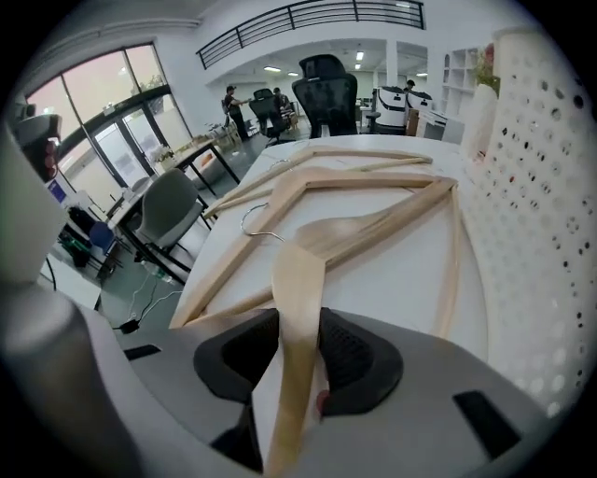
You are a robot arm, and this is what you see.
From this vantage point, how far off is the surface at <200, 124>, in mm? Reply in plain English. The photo places the surface at <200, 124> at a depth of 2970 millimetres.
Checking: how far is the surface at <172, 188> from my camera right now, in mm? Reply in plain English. The z-distance from the camera to the surface at <172, 188> is 554 millimetres.
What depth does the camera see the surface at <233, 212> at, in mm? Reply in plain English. Looking through the camera, the surface at <233, 212> is about 215 millimetres away.
